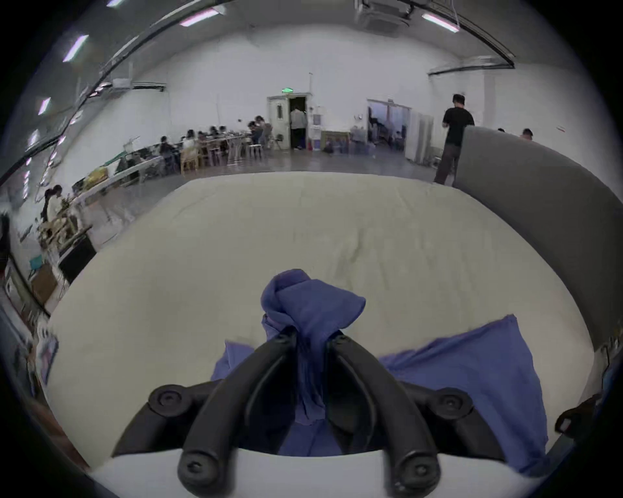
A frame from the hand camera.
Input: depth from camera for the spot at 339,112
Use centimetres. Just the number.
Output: 542.6
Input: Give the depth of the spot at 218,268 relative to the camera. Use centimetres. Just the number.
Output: 37.5
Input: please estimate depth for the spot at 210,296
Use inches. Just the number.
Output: 12.2
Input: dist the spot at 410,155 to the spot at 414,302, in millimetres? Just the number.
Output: 7333
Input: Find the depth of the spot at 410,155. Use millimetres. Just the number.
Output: 5651
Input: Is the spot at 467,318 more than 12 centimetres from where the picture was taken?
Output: Yes
